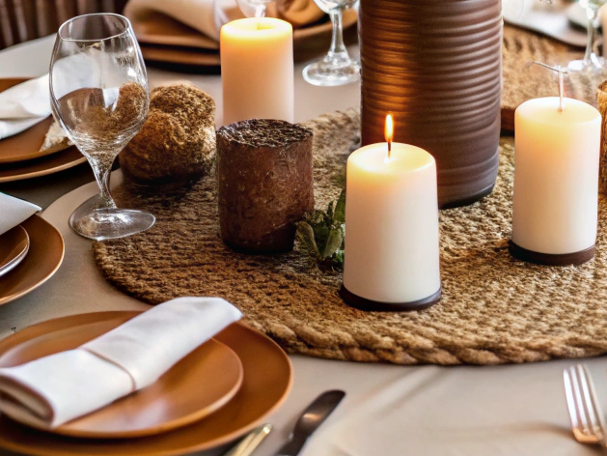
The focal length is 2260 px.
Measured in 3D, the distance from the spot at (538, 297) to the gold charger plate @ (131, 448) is 0.44 m.
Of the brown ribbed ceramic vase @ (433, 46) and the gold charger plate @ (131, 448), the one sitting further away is the brown ribbed ceramic vase.
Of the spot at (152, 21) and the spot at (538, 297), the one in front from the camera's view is the spot at (538, 297).
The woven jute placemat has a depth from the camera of 2.14 m.
